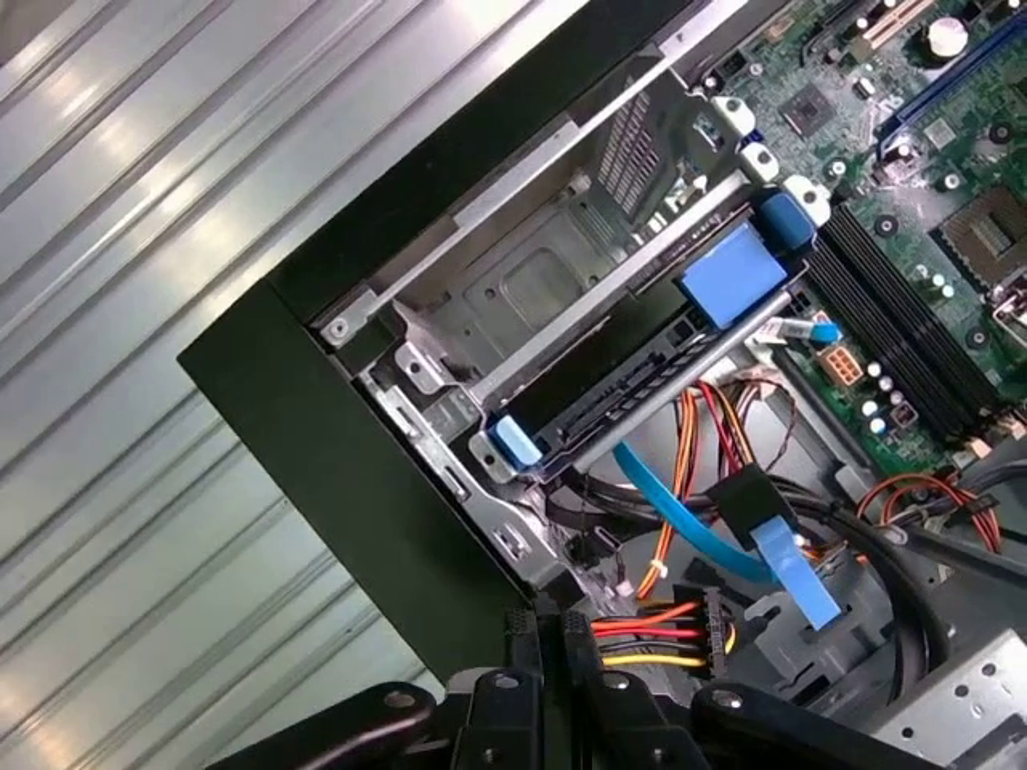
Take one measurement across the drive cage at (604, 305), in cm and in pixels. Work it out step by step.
Physical size ≈ 13.9 cm
Endpoints: (421, 461), (777, 159)
Size in the image = √((777 − 421)² + (461 − 159)²) = 467 px
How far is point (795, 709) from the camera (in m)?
0.102
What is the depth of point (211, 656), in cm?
36.4
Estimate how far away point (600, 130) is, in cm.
27.5
